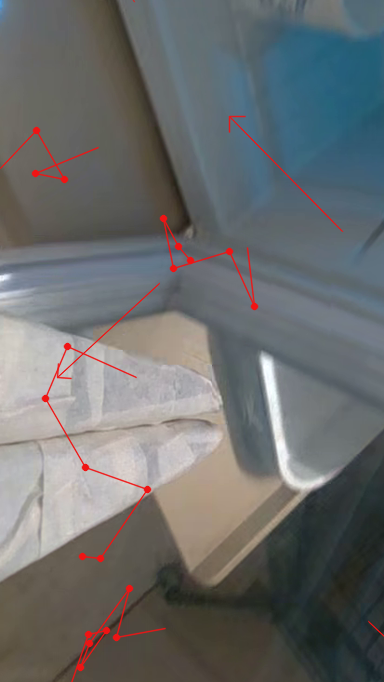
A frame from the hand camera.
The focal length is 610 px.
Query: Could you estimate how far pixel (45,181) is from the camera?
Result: 45.7 centimeters
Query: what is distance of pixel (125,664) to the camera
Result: 179.2 centimeters
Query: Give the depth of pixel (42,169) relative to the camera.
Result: 45.2 centimeters
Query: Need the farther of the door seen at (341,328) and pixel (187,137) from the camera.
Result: pixel (187,137)
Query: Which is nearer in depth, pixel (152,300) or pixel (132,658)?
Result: pixel (152,300)
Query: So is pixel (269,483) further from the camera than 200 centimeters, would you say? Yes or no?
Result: no
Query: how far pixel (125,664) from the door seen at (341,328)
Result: 174.7 centimeters
